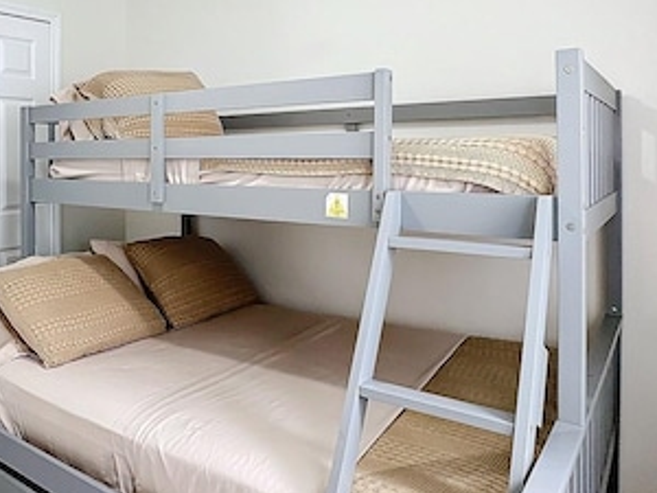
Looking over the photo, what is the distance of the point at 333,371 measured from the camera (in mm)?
2247

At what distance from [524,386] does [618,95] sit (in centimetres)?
139

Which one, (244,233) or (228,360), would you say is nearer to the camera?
(228,360)

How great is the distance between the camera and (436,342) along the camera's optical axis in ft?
8.49

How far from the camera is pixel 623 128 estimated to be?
7.82 feet

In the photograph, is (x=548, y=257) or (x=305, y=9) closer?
(x=548, y=257)

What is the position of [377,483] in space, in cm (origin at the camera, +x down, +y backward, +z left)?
(51, -151, -9)

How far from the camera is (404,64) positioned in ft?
8.99

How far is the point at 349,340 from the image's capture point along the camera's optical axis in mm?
2594

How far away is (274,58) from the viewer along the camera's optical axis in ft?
10.0

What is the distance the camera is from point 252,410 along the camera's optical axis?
1.85 m

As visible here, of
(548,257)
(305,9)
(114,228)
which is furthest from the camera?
(114,228)

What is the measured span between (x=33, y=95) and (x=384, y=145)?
2.28 meters

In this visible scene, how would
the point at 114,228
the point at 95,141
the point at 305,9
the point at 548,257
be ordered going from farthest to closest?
the point at 114,228 > the point at 305,9 > the point at 95,141 > the point at 548,257

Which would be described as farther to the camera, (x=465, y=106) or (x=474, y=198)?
(x=465, y=106)

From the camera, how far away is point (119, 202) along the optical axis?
7.02 feet

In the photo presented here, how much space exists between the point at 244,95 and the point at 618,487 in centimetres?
195

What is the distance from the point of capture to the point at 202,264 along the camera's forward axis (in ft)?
9.54

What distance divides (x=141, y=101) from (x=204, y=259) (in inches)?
42.0

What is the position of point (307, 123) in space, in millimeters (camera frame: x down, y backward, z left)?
(-599, -2966, 114)

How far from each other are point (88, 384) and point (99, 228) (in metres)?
1.70

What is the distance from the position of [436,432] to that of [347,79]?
37.4 inches

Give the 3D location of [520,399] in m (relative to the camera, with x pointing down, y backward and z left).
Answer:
(0.29, -1.40, -0.36)
